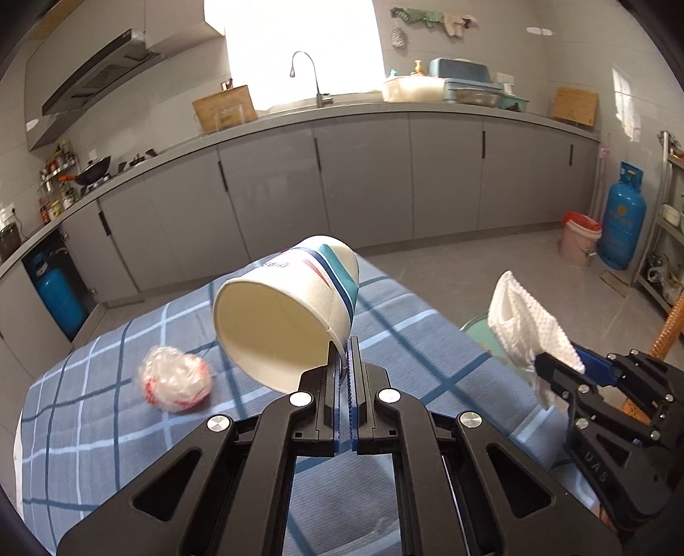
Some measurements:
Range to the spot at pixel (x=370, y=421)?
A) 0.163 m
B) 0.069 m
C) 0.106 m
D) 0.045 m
B) 0.069 m

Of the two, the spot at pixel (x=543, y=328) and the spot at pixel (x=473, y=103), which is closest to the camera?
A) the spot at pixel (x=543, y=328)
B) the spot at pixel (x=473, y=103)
A) the spot at pixel (x=543, y=328)

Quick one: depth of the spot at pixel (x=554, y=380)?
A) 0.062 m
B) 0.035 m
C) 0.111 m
C) 0.111 m

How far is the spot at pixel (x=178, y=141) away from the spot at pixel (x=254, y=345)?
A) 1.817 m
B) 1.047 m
A) 1.817 m

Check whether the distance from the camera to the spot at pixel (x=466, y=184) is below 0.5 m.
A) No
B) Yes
A) No

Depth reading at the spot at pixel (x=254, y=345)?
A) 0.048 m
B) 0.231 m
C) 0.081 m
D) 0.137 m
D) 0.137 m

